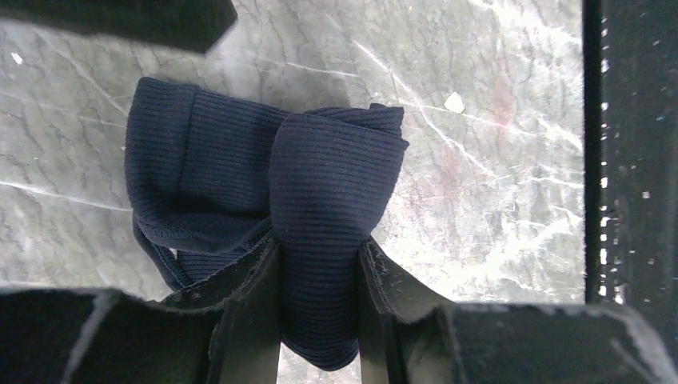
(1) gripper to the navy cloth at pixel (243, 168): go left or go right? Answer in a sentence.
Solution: The answer is left.
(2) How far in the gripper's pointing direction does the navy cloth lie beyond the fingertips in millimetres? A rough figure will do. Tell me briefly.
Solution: Around 16 millimeters forward.
